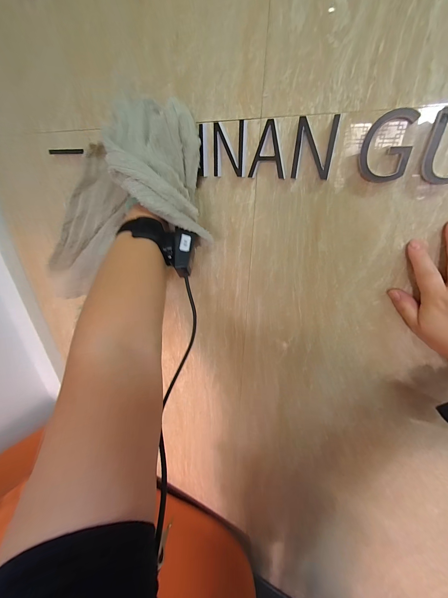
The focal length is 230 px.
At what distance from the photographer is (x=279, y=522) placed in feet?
2.314

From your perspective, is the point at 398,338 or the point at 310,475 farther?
the point at 310,475

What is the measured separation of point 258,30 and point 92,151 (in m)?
0.283

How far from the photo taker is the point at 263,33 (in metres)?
0.259

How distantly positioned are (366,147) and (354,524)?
30.64 inches

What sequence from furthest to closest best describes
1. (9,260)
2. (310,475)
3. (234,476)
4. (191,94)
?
(234,476) → (9,260) → (310,475) → (191,94)

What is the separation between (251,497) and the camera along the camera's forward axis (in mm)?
720

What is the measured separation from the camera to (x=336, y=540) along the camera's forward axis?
0.619m

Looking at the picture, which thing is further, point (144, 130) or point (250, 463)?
point (250, 463)

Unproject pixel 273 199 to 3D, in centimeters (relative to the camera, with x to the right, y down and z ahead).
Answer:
(7.1, -14.2, 33.5)

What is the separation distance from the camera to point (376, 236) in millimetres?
296

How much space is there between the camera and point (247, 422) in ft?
1.881

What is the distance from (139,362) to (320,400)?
36.9cm

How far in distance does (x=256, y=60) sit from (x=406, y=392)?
0.501 metres

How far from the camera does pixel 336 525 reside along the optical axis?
0.586 metres

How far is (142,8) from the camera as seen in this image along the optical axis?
29.7 cm

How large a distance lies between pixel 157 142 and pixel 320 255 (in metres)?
0.273

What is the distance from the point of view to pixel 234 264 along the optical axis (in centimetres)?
40.9

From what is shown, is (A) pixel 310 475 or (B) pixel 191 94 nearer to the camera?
(B) pixel 191 94

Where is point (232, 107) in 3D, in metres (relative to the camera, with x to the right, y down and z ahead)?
(0.010, -0.249, 0.305)

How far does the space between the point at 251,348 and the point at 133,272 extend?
301mm

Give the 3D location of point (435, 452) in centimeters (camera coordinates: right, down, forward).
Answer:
(35.1, 25.5, 38.8)

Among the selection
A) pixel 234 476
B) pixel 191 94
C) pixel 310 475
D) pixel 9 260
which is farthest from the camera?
pixel 234 476
